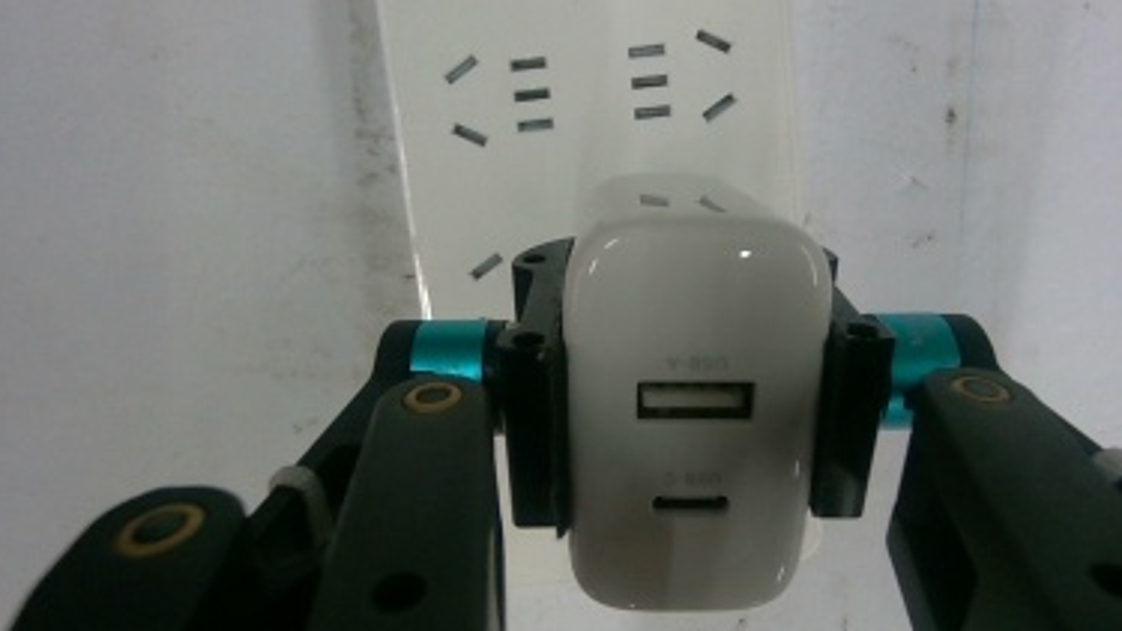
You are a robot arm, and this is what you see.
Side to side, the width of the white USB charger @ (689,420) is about 1.3 in.
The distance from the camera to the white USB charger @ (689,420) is 3.5 in.
